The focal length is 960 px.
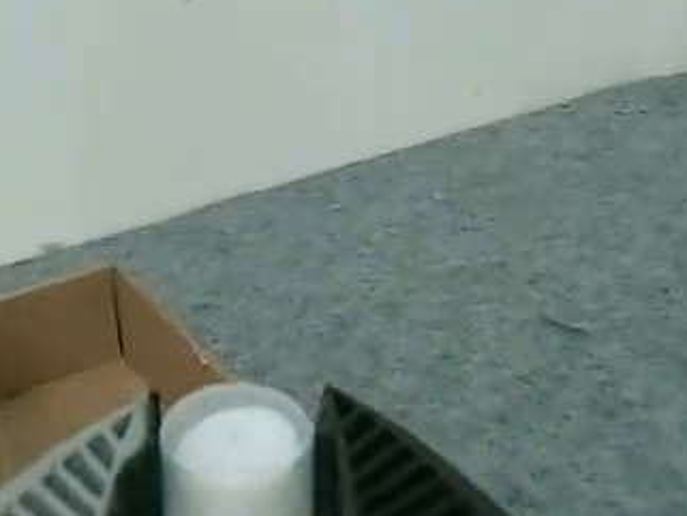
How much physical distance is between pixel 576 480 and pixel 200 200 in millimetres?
306

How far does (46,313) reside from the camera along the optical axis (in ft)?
1.412

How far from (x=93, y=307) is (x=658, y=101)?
1.703ft

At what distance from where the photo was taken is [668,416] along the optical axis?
0.446 metres

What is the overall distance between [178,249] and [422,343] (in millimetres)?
164

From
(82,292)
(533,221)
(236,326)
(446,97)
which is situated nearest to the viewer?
(82,292)

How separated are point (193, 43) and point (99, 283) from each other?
183mm

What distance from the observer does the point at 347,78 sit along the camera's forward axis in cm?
63.8

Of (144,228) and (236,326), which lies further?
(144,228)

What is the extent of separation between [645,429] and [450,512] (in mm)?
363

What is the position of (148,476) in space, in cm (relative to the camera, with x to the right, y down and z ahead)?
(-2.4, 2.7, 11.8)

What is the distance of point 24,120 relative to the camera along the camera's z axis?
0.518m

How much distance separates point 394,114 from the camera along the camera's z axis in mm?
678

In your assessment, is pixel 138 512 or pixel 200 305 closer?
pixel 138 512

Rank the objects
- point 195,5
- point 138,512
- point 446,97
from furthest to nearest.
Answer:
point 446,97, point 195,5, point 138,512

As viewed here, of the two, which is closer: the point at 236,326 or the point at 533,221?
the point at 236,326

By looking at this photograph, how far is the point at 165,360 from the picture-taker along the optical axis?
42.8cm

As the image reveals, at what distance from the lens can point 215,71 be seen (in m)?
0.577

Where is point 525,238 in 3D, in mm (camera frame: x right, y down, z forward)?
(109, -12, 589)

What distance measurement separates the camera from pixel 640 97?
2.587 ft

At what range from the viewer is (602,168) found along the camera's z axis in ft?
2.224

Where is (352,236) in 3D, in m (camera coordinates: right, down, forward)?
(0.005, -0.013, 0.582)

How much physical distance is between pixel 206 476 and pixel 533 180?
56.0 centimetres
